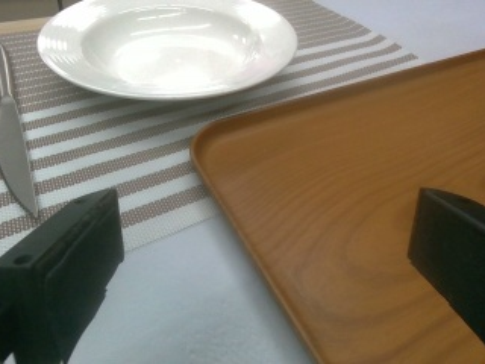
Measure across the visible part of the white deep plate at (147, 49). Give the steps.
Real size ≈ 19.7 cm
Edges: (38, 50), (294, 50)
Apparent size = 294 − 38 = 256 px
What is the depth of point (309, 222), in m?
0.190
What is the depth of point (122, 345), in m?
0.144
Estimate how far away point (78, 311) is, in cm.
6.9
